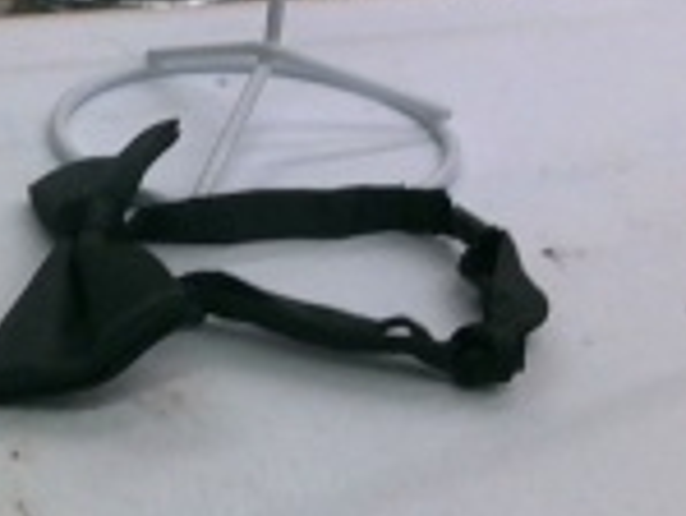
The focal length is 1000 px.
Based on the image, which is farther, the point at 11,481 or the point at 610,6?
the point at 610,6

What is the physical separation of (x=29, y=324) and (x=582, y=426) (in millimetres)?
121

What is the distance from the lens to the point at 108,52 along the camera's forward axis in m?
0.40

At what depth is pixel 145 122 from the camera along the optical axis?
1.128 feet

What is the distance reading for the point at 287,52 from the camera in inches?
15.90

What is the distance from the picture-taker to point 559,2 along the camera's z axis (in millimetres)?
553

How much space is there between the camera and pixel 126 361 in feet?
0.68

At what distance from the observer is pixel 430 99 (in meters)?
0.39

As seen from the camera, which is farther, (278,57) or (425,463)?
(278,57)

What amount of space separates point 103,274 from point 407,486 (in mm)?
78

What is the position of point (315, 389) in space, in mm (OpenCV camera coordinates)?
(-7, 28, 223)

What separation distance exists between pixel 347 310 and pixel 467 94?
0.17 meters

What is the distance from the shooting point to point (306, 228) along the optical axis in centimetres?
28.0

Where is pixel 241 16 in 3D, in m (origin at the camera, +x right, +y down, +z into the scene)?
(-0.049, -0.116, 0.468)

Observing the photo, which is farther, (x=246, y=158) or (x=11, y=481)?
(x=246, y=158)

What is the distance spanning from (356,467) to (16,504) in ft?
0.21

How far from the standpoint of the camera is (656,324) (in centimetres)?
26.6

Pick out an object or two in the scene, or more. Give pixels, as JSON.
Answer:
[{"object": "bow tie", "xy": [250, 274]}]
